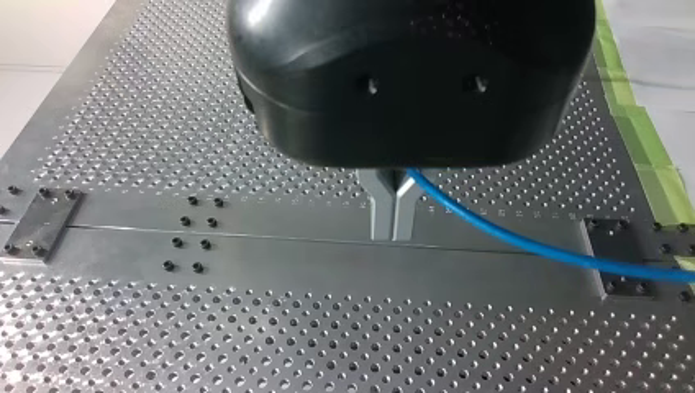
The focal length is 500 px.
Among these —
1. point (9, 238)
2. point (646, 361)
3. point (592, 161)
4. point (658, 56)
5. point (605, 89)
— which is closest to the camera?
point (646, 361)

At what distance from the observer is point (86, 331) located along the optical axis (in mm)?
473

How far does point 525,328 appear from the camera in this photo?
1.579ft

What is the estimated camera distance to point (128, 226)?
55.3 cm

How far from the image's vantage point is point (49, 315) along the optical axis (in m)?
0.484

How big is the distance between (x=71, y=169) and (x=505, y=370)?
54.2 cm

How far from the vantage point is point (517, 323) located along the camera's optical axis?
19.08 inches

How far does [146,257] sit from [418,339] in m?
0.294

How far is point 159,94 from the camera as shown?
2.310 ft

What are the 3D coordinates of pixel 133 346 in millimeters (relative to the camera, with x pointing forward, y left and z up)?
(464, 204, -125)

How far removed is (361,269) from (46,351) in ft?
1.002

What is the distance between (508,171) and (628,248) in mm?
157

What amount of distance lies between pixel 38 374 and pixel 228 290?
0.586 feet

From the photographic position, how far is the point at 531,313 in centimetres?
49.2

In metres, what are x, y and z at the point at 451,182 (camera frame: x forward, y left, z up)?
(0.603, -0.119, 0.036)

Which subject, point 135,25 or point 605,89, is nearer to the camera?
point 605,89

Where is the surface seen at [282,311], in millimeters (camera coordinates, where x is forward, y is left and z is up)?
(489, 69, -98)

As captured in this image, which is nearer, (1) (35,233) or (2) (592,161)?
(1) (35,233)

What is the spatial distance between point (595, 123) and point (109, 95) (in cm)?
67.1

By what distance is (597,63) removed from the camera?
76.6cm

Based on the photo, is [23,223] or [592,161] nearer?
[23,223]

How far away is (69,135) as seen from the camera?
2.125 ft

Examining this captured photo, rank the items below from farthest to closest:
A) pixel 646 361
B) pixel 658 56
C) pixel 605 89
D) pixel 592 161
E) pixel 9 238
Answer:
pixel 658 56
pixel 605 89
pixel 592 161
pixel 9 238
pixel 646 361
